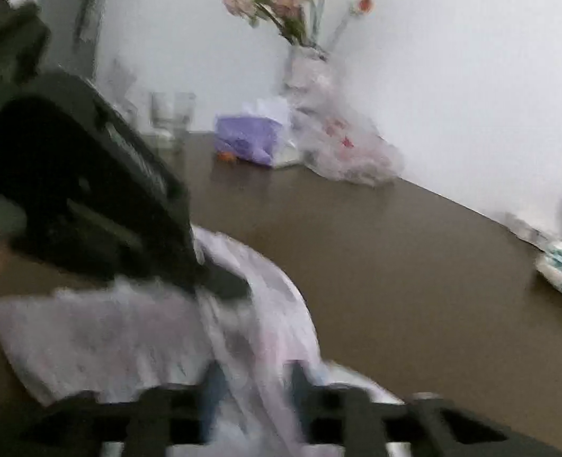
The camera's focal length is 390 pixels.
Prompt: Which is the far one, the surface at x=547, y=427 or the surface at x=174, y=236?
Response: The surface at x=547, y=427

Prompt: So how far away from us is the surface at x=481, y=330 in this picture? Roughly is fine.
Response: Approximately 311 millimetres

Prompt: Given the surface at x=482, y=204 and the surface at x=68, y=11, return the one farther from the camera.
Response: The surface at x=68, y=11

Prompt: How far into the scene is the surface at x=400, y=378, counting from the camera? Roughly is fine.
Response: Approximately 244 millimetres

